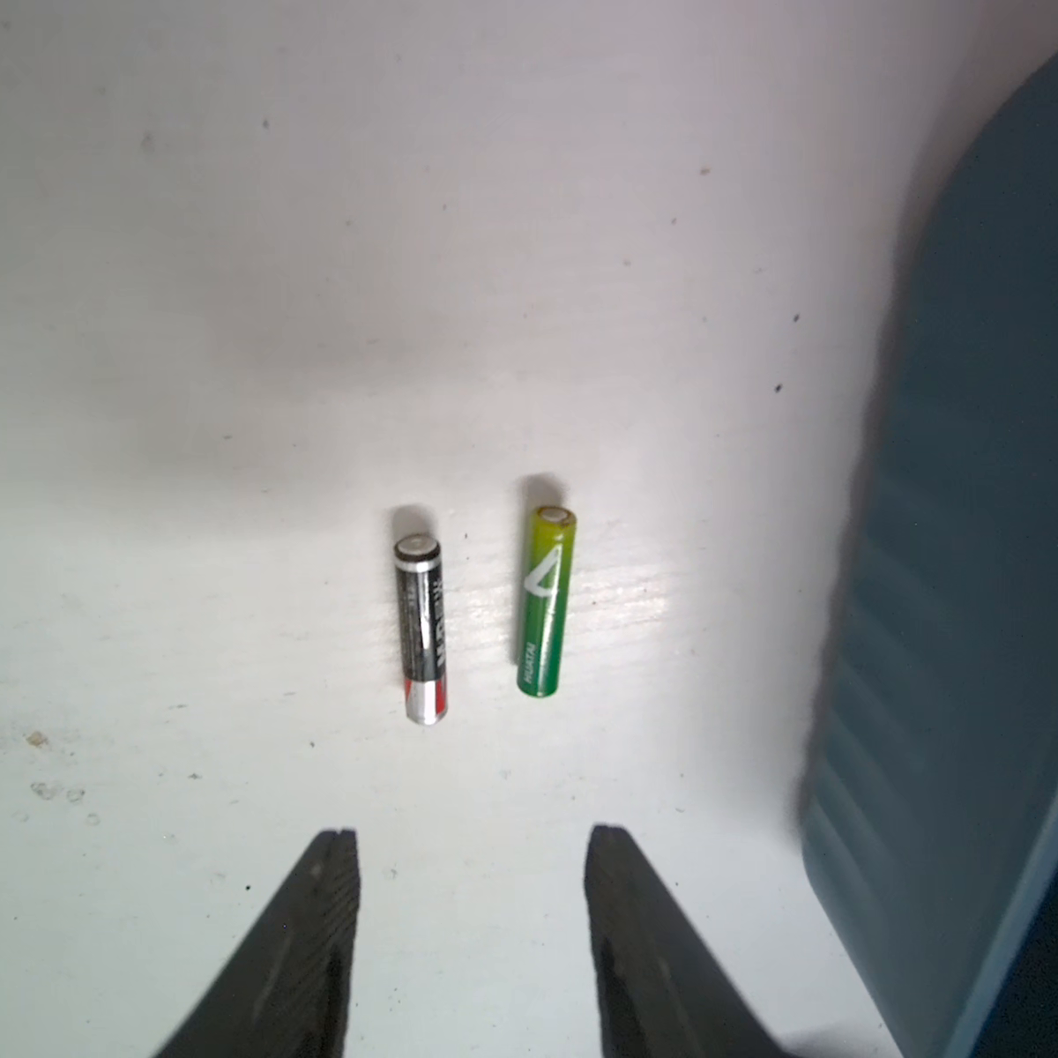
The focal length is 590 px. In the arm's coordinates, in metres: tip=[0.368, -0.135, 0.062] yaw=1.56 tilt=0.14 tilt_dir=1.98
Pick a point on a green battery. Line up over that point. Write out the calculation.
Green battery: pixel (554, 523)
Spot straight below the gripper: (454, 671)
Error right in the image ≈ 0.021 m
Error up in the image ≈ 0.035 m
Image right, in the arm's axes = (cos(yaw), sin(yaw)) = (cos(1.56), sin(1.56)) = (0.011, 1.000)
Image up, in the arm's axes = (-sin(yaw), cos(yaw)) = (-1.000, 0.011)
Move = error right · image right + error up · image up = 0.021 · (0.011, 1.000) + 0.035 · (-1.000, 0.011) = (-0.035, 0.021) m
New position = tip + move = (0.368, -0.135) + (-0.035, 0.021) = (0.333, -0.114) m
Length of the move = √((-0.035)² + 0.021²) = 0.041 m
Lined up before moving (within 0.02 m)? 0.041 ≥ 0.02, so no
